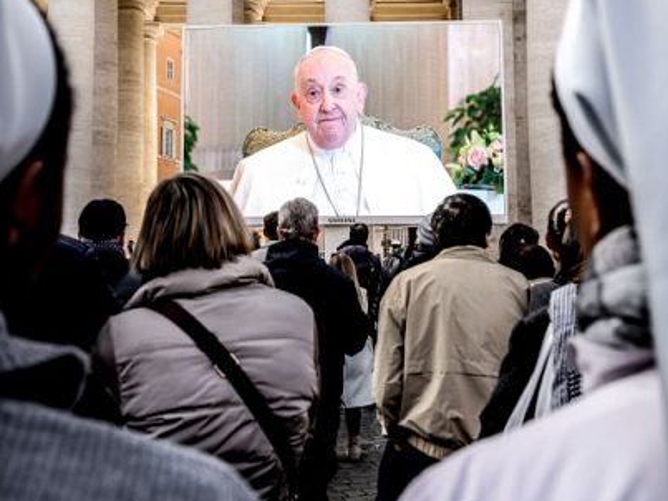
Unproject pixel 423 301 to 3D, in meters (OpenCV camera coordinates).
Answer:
(0.40, 0.22, 3.79)

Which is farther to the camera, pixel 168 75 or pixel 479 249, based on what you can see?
pixel 168 75

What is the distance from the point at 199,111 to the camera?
14.1 m

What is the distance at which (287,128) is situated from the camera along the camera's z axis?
14216 millimetres

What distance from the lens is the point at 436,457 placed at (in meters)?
3.74

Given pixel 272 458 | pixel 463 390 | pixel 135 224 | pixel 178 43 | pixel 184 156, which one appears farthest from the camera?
pixel 178 43

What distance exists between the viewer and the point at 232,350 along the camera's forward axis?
101 inches

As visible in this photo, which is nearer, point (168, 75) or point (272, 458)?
point (272, 458)

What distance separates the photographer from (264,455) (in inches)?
102

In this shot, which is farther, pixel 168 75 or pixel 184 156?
pixel 168 75

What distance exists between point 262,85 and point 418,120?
111 inches

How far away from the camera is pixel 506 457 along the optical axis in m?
0.98

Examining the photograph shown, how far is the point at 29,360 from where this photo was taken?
0.91 m

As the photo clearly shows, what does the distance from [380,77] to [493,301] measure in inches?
437

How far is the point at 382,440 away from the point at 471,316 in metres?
4.05

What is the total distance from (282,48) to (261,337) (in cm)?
1220

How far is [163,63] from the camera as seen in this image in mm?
40294

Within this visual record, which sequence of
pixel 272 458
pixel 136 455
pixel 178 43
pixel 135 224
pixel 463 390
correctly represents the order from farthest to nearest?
pixel 178 43 → pixel 135 224 → pixel 463 390 → pixel 272 458 → pixel 136 455

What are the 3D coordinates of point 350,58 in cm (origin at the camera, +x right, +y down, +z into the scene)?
(29, -335, 1429)

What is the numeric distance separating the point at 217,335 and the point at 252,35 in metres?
12.3

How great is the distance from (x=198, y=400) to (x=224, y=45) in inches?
487

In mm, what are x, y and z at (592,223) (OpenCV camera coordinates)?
(375, -41, 1220)

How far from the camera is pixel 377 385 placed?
3950 millimetres
